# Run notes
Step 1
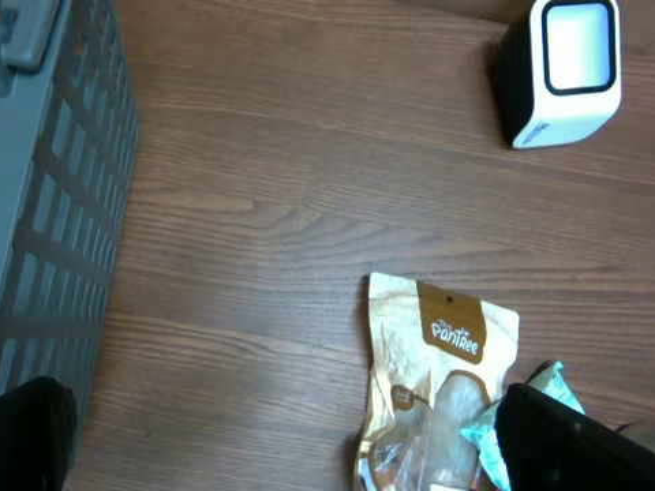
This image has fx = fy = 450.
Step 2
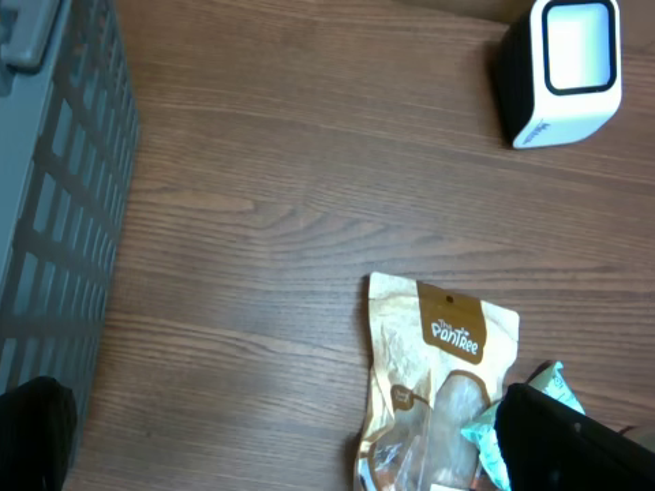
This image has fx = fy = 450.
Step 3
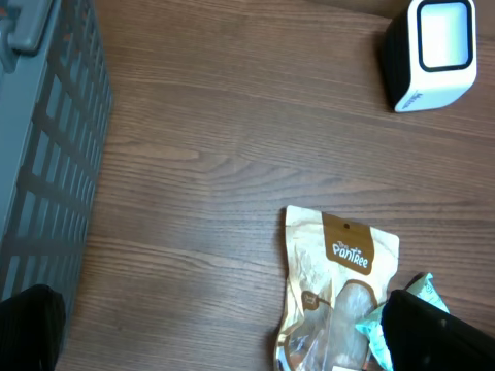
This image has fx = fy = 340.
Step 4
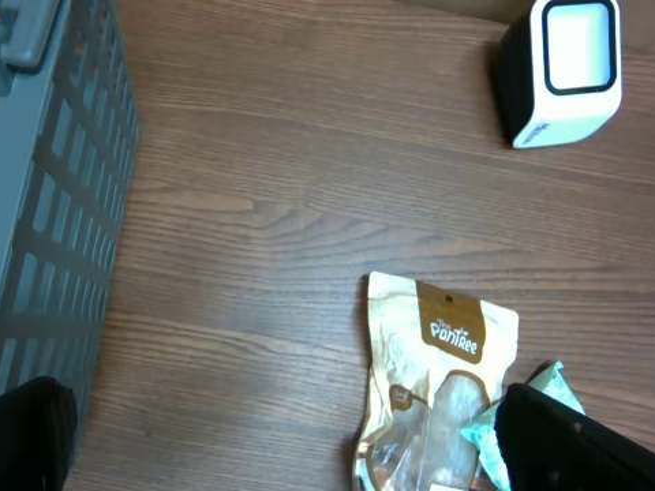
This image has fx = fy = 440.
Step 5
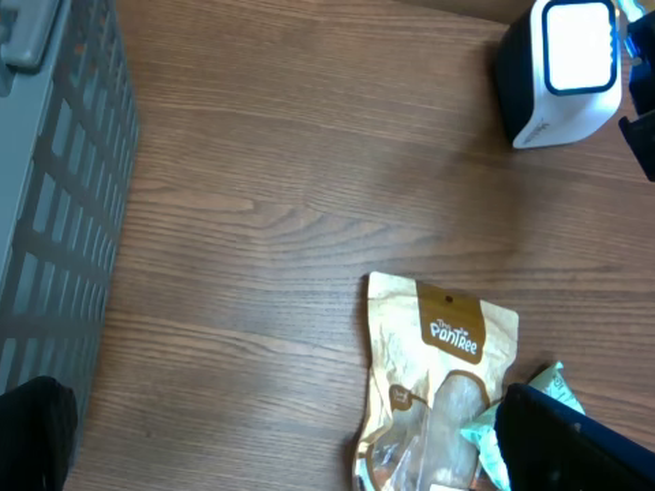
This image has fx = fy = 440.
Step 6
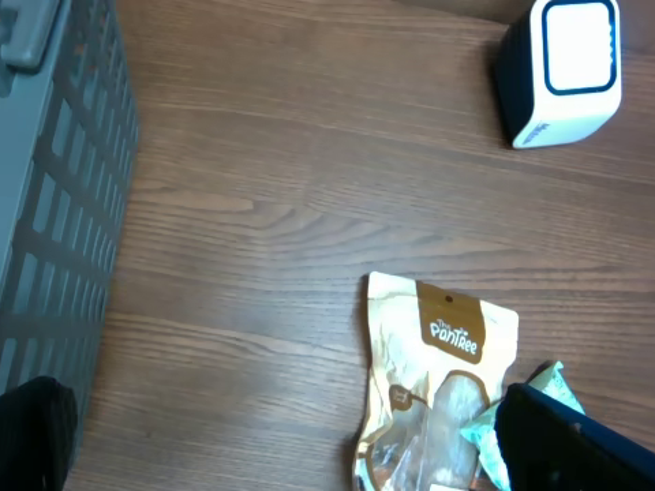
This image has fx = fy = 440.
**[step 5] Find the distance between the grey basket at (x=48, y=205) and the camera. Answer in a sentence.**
That's 20.1 centimetres.

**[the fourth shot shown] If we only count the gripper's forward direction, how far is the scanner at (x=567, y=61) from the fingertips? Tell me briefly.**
35.8 centimetres in the pointing direction.

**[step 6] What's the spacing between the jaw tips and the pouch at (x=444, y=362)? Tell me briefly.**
About 30.9 centimetres.

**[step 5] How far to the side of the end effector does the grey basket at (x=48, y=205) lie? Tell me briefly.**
Roughly 10.6 centimetres left for the grey basket at (x=48, y=205).

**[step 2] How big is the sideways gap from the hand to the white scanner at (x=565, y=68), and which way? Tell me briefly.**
Just about 25.8 centimetres right.

